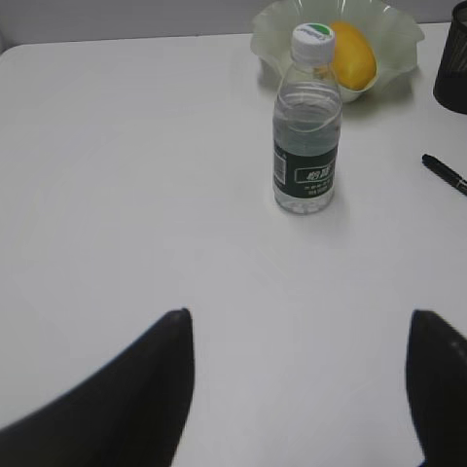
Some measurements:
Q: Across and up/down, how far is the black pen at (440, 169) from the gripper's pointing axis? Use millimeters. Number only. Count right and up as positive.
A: [152, -58]
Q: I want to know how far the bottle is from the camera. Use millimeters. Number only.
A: 374
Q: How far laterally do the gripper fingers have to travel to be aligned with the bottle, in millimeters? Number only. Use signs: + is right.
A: 12
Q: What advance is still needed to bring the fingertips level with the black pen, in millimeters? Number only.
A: 382
